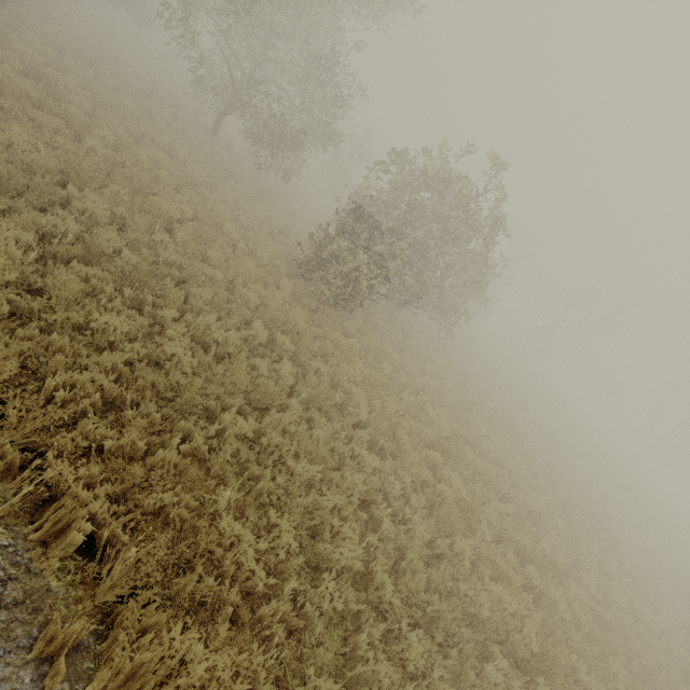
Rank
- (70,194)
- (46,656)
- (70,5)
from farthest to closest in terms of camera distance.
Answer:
1. (70,5)
2. (70,194)
3. (46,656)

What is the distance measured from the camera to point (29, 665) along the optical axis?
8.09 feet

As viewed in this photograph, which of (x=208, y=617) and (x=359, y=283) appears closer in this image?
(x=208, y=617)

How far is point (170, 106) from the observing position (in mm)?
18516

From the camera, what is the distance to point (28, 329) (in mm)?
4711

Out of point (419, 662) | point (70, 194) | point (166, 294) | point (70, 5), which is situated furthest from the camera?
point (70, 5)

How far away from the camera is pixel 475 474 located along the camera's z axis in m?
10.1

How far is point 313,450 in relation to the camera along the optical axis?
19.5 ft

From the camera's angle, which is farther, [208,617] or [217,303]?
[217,303]

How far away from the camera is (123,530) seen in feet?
12.5

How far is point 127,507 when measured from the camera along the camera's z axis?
390cm

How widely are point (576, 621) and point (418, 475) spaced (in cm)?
449

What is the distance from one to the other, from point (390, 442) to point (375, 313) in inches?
264

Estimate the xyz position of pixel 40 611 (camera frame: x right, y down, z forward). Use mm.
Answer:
(-2428, 2127, 2750)

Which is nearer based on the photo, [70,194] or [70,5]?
[70,194]

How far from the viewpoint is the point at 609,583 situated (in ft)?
31.4

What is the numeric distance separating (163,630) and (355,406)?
6164mm

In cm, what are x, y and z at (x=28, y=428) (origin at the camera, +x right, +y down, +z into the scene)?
(-315, 83, 344)

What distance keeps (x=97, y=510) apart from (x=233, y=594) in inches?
66.0

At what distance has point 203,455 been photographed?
504 centimetres

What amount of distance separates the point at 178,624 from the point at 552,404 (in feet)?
107

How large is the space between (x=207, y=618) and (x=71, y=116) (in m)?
12.6
